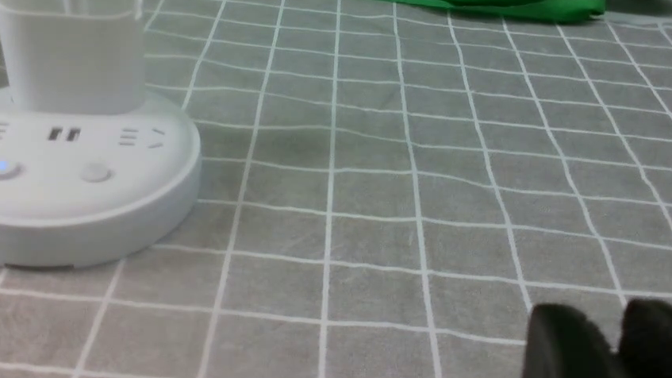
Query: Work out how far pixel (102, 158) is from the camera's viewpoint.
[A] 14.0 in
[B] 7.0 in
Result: A
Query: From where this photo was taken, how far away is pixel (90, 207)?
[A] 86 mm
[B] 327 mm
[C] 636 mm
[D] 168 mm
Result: B
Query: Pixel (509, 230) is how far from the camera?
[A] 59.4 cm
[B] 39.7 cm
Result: B
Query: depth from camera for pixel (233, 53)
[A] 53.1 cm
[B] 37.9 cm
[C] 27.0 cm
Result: A
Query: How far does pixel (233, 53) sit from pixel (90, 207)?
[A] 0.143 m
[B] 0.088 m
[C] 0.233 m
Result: C
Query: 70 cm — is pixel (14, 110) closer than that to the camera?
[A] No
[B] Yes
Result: B
